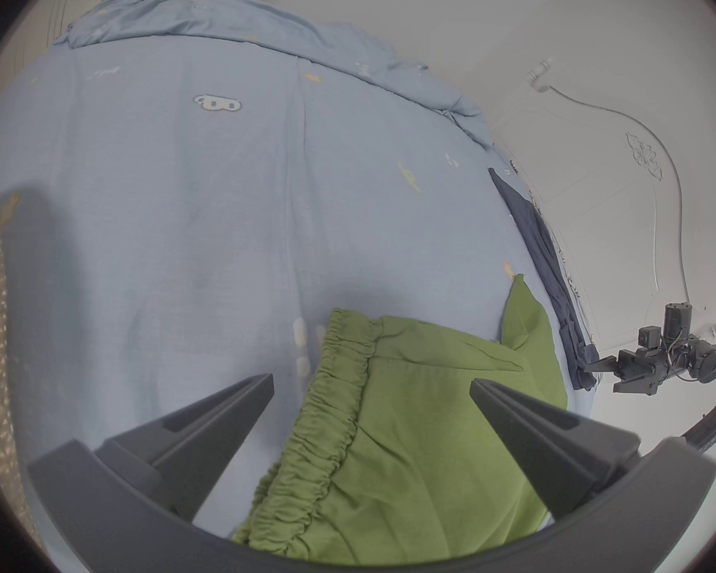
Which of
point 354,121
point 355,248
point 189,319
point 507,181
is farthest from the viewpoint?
point 507,181

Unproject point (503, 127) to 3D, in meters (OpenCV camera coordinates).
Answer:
(0.765, -0.838, 0.806)

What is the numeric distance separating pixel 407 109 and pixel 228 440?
22.71 inches

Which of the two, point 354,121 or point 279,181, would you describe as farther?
point 354,121

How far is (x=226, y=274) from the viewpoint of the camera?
115 millimetres

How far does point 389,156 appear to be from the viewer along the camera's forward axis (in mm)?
248

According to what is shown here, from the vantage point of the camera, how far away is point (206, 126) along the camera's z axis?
0.138 meters

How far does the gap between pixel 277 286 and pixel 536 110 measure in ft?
4.388

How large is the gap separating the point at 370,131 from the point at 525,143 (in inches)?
41.08

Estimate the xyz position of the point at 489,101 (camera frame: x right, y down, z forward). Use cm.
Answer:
(74.6, -106.4, 83.5)

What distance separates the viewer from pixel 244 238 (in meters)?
0.127

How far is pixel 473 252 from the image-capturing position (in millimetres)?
259

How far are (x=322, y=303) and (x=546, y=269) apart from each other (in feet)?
1.947

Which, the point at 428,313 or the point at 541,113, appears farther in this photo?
the point at 541,113

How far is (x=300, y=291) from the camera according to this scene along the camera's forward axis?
134 millimetres

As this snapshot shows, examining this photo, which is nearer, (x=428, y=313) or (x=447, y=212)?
(x=428, y=313)

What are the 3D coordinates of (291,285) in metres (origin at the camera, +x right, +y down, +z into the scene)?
(-0.042, -0.001, 0.132)

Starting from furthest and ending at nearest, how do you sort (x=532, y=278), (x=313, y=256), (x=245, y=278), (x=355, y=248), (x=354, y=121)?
(x=532, y=278) → (x=354, y=121) → (x=355, y=248) → (x=313, y=256) → (x=245, y=278)

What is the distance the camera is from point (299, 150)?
0.178 meters

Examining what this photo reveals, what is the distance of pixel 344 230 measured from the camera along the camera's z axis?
168 millimetres

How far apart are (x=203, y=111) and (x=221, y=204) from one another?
12.5 centimetres

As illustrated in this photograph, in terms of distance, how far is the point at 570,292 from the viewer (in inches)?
20.62

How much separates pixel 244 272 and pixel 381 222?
126mm
